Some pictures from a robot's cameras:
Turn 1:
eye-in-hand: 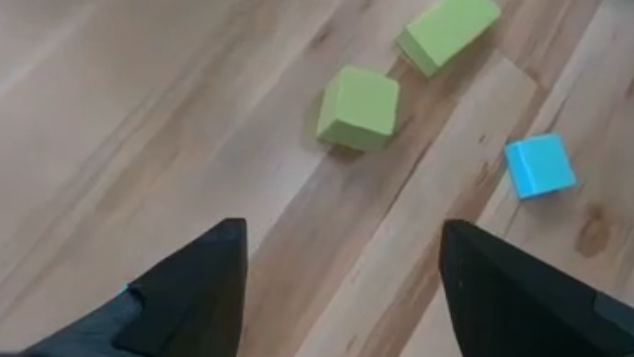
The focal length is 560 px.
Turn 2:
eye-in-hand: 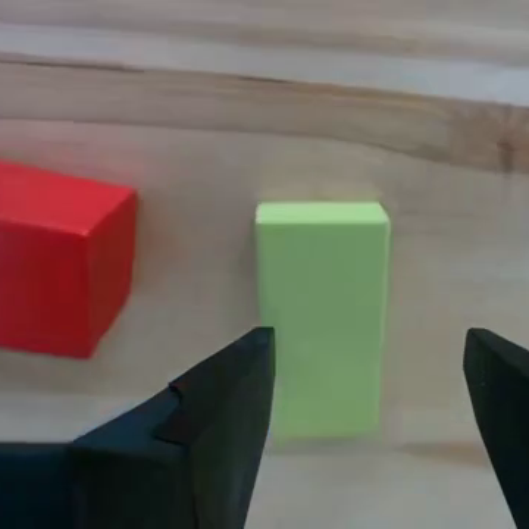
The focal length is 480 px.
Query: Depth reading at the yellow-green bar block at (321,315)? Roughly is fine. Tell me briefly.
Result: The depth is 11cm.
